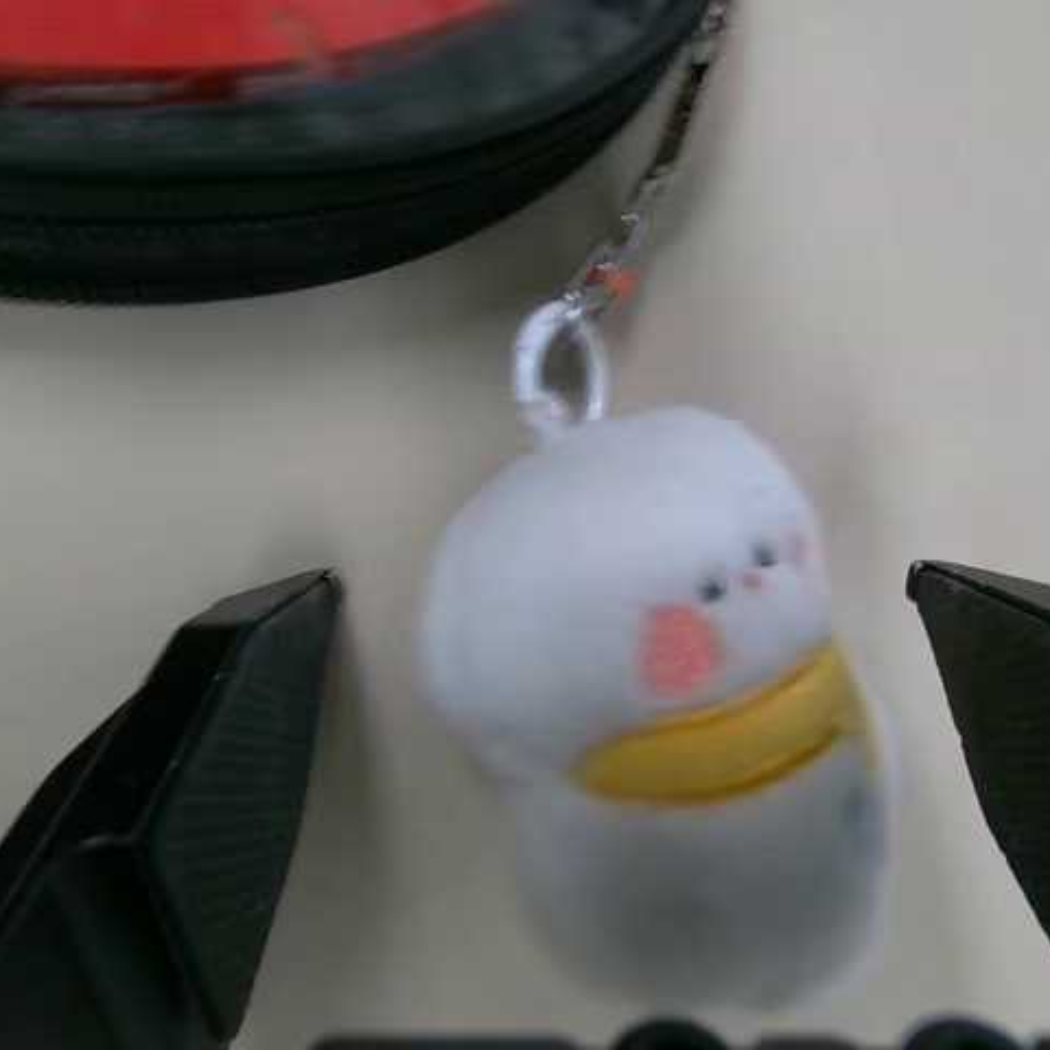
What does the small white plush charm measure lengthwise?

Approx. 6.4 cm

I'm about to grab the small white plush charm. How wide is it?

Approx. 4.1 cm

